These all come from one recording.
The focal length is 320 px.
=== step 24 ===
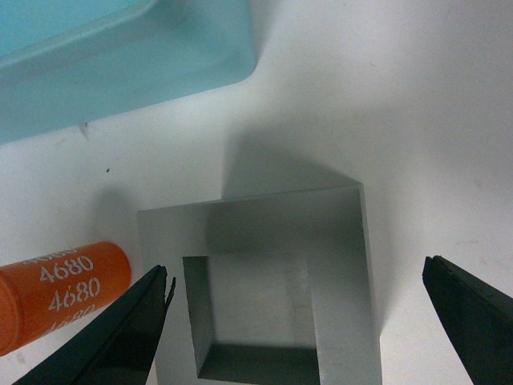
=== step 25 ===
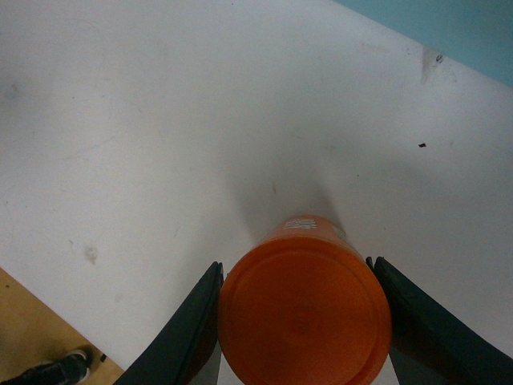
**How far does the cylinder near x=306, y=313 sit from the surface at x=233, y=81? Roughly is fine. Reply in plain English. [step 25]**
Between the surface at x=233, y=81 and the cylinder near x=306, y=313, the distance is 5 in.

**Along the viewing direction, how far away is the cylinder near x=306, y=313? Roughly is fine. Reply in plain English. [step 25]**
The camera's distance to the cylinder near x=306, y=313 comes out to 3 in.

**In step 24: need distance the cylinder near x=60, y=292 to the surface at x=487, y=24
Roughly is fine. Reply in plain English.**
The segment joining the cylinder near x=60, y=292 and the surface at x=487, y=24 has a length of 11 in.

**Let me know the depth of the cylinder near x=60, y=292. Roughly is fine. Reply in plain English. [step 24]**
From where the picture was taken, the cylinder near x=60, y=292 is about 7 in away.

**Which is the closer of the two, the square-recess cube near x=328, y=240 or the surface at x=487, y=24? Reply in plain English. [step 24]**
The square-recess cube near x=328, y=240 and the surface at x=487, y=24 differ in depth, and the closer of them is the square-recess cube near x=328, y=240.

